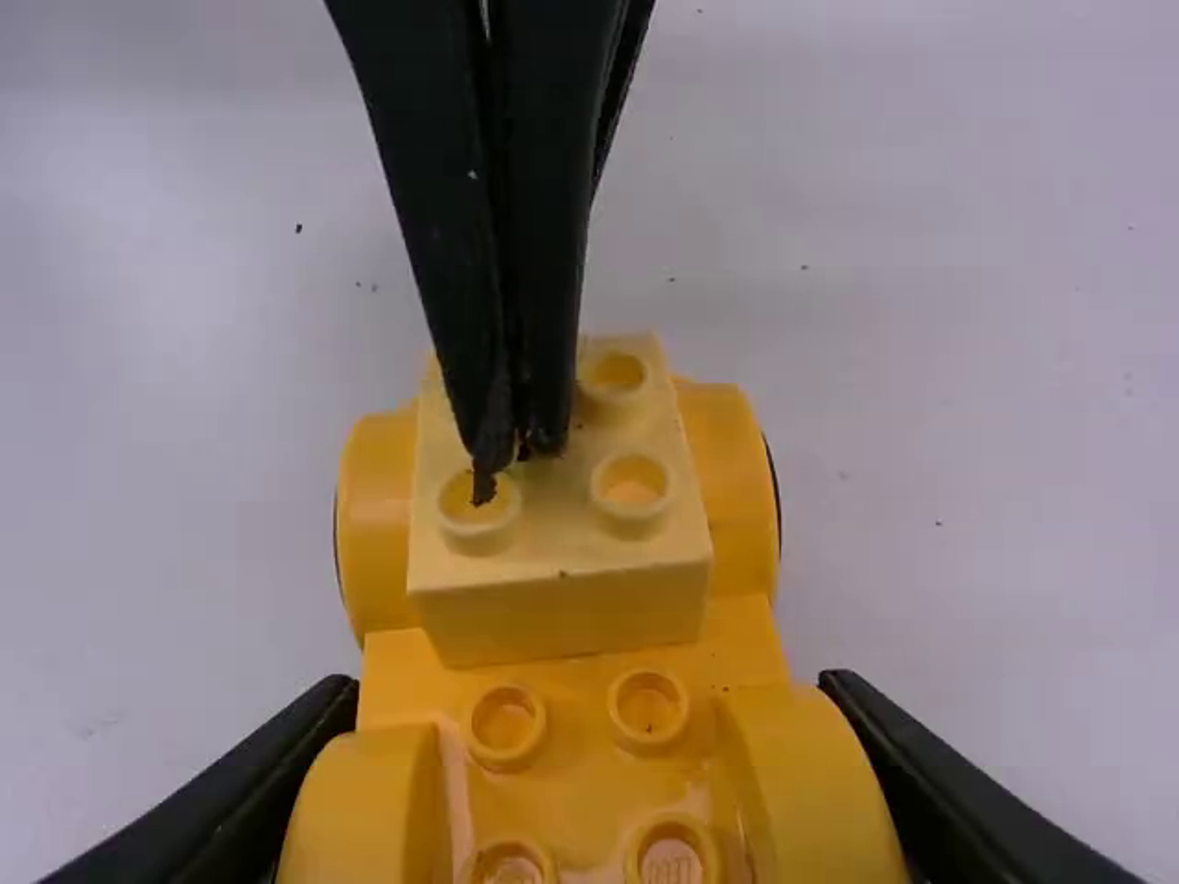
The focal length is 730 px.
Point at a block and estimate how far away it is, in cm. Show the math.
Location: (586, 557)
Edges: (411, 520), (696, 482)
Span in the image = √((696 - 411)² + (520 - 482)²) = 288 px
Actual span ≈ 3.3 cm
Distance from the camera = focal length × actual span / span in the image = 730 × 3.3 / 288 = 8.4 cm
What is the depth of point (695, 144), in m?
0.199
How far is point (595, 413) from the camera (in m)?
0.088
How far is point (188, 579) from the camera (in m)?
0.117
